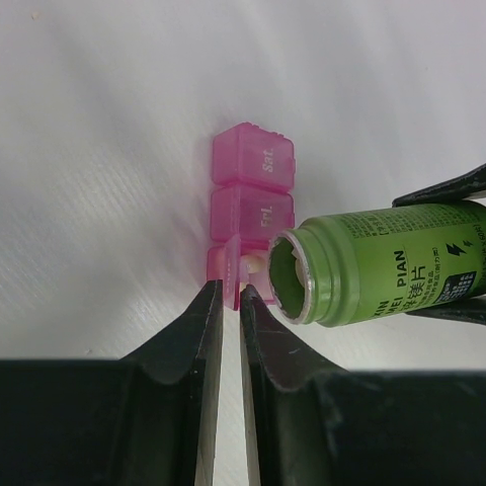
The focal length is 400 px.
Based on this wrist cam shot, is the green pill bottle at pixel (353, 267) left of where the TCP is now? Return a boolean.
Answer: false
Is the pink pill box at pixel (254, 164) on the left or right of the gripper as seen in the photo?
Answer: right
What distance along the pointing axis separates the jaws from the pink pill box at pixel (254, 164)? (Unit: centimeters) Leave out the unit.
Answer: 6.6
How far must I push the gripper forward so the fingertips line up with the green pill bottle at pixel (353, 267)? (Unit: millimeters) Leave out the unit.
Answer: 11
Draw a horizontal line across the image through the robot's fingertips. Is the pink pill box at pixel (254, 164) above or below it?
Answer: above
